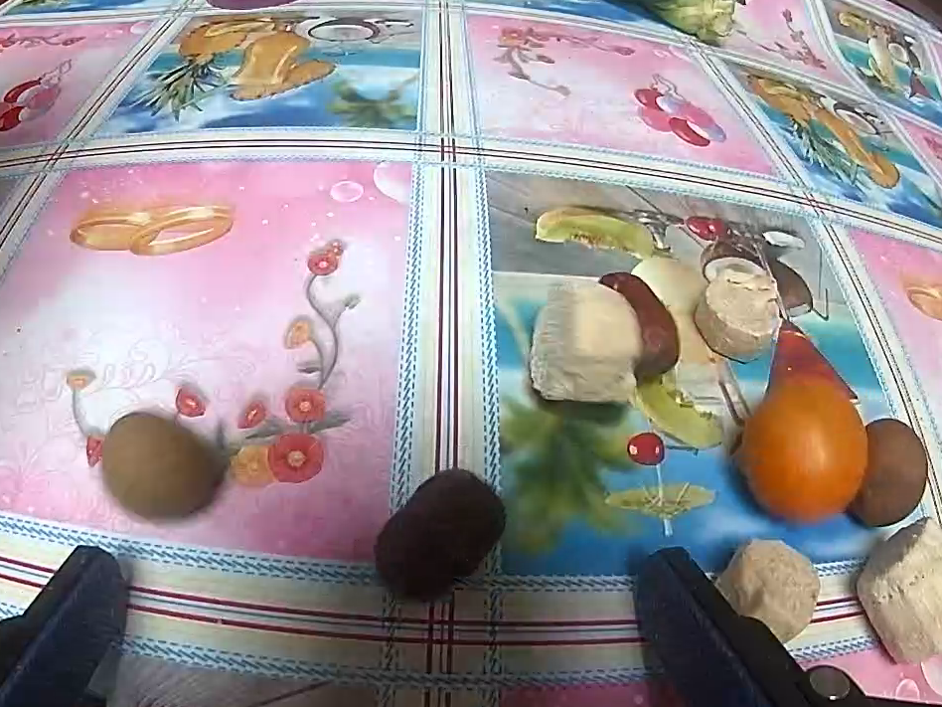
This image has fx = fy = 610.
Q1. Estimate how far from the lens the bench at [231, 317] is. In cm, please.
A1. From the lens, the bench at [231, 317] is about 15.1 centimeters away.

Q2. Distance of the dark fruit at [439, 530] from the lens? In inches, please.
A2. The dark fruit at [439, 530] is at a depth of 4.1 inches.

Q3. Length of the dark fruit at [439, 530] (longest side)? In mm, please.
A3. Judging from the image, the dark fruit at [439, 530] is about 27 millimeters long.

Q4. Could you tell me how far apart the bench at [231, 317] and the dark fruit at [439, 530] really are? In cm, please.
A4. The actual distance between the bench at [231, 317] and the dark fruit at [439, 530] is close to 7.9 centimeters.

